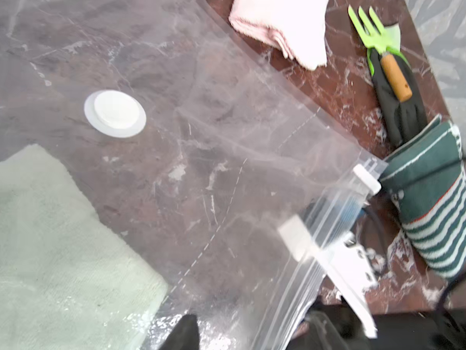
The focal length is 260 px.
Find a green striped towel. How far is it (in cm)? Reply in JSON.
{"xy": [440, 214], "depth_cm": 38.9}
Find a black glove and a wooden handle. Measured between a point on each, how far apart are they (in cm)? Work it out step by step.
Black glove: at (404, 116), depth ~ 43.6 cm
Wooden handle: at (391, 71), depth ~ 44.9 cm
Difference in the image plane ~ 7.8 cm
Depth difference = 44.9 - 43.6 = 1.3 cm
Total distance = sqrt(difference in the image plane**2 + depth difference**2) = sqrt(7.8**2 + 1.3**2) = 7.9 cm
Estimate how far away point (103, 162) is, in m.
0.259
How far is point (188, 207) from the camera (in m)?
0.281
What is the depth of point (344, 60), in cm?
44.1
